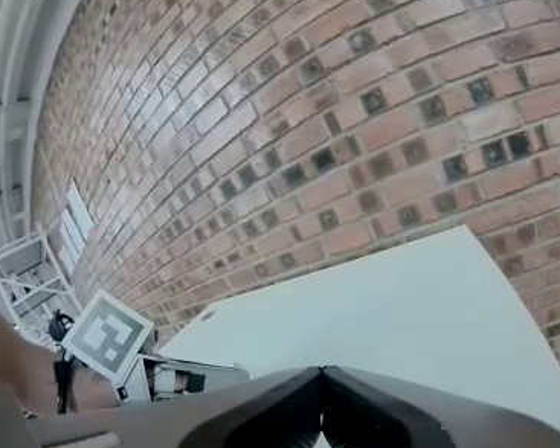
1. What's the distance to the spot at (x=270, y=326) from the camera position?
40.6 cm.
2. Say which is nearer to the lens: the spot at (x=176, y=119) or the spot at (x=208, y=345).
The spot at (x=208, y=345).
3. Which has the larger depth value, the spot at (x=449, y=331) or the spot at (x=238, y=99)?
The spot at (x=238, y=99).
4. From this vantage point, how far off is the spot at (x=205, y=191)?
65.8 cm.
